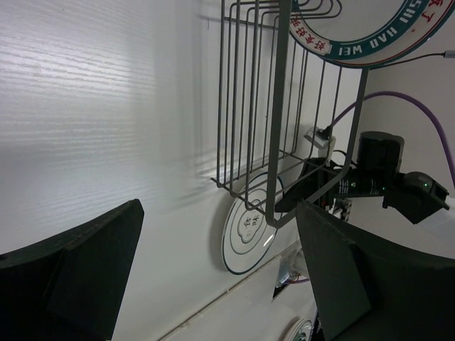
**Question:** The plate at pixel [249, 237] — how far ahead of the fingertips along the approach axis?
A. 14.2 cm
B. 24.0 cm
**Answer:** A

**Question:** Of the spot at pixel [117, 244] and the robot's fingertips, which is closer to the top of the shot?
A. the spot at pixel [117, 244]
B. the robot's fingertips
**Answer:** B

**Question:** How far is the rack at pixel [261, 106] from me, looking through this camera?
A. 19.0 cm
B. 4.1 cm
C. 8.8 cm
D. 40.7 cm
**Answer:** D

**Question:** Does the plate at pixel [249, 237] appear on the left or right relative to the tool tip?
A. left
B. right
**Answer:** B

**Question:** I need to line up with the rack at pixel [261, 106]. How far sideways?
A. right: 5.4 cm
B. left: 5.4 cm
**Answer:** A

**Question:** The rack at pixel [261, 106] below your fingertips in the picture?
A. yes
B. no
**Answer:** B

